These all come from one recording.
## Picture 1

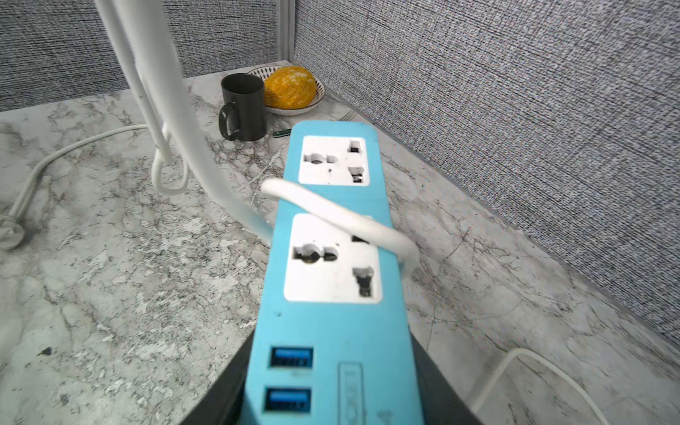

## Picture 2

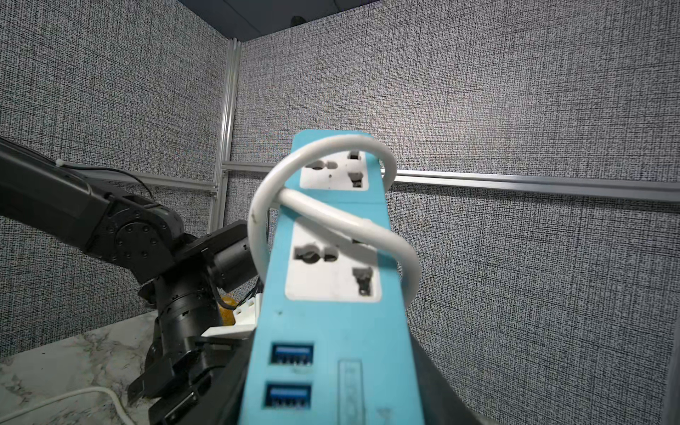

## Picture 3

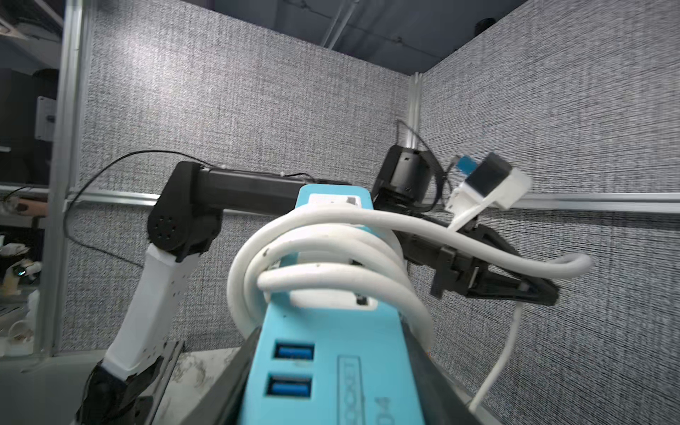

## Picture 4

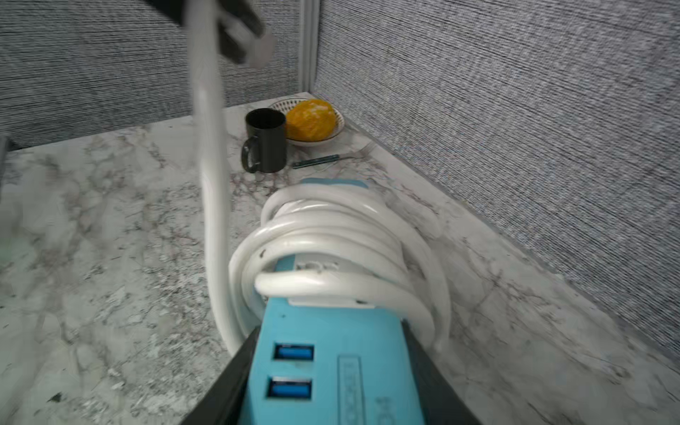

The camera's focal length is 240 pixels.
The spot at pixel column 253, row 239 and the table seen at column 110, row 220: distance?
45 centimeters
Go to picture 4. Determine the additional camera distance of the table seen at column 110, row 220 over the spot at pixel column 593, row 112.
7 centimeters
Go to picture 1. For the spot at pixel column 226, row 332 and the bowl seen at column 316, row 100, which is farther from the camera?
The bowl seen at column 316, row 100
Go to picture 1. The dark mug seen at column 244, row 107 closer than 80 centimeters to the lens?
Yep
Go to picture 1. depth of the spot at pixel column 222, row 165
47 centimeters
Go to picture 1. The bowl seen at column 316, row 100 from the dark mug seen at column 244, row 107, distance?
20 centimeters
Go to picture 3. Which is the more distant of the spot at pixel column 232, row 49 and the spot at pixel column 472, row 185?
The spot at pixel column 232, row 49
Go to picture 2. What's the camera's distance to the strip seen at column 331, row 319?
7 centimeters
